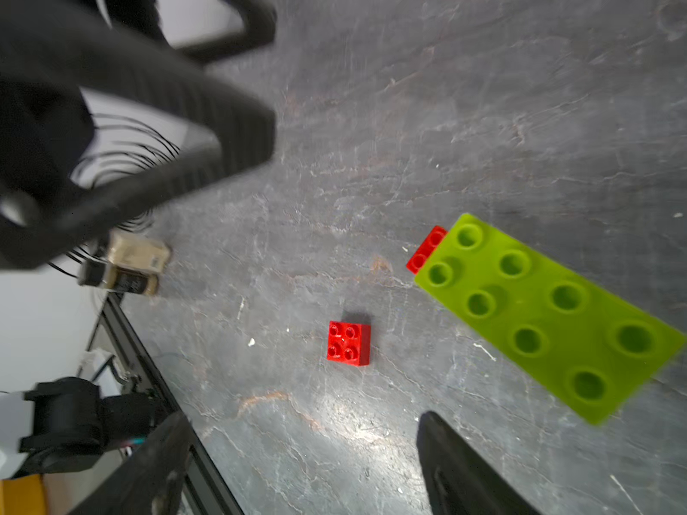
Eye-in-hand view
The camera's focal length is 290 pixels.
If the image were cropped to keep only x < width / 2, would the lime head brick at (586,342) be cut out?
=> Yes
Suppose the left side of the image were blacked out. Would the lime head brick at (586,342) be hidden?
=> No
